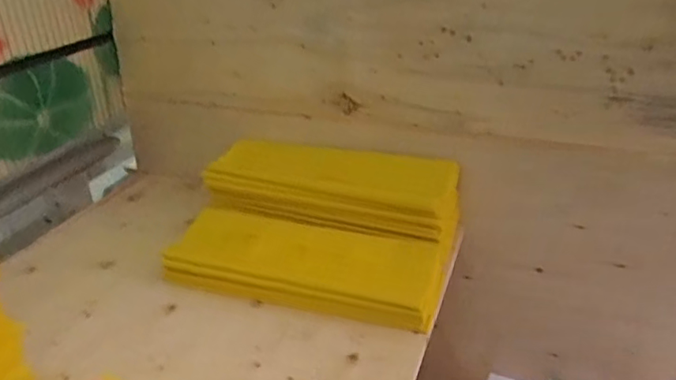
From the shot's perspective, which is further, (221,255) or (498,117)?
(498,117)

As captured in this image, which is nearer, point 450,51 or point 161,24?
point 450,51

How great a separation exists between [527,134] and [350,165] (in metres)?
0.264

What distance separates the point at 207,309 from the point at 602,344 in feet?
2.070

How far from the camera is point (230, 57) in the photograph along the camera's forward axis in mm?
976

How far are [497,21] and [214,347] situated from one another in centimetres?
58.1

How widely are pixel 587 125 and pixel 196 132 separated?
0.671m

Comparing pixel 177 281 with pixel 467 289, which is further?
pixel 467 289

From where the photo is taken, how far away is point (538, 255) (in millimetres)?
916

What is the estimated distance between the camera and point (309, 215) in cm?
84.2

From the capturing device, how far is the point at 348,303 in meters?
0.708

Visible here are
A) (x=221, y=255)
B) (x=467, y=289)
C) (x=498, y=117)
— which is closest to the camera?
(x=221, y=255)

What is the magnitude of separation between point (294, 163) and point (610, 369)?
0.617 m

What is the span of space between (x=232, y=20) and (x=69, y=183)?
1.596ft

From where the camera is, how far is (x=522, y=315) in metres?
0.951

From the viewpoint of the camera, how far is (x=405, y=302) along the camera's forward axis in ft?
2.260

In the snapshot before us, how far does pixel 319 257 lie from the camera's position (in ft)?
2.488

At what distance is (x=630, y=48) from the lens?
0.793m

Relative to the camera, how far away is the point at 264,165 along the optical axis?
0.856 m

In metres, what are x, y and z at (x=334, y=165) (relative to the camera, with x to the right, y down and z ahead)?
(-0.005, -0.036, 0.824)

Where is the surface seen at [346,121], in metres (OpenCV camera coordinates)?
(0.013, -0.111, 0.922)

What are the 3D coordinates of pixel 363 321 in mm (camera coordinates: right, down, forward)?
(32, 164, 715)

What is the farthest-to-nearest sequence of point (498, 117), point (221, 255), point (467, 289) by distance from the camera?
1. point (467, 289)
2. point (498, 117)
3. point (221, 255)
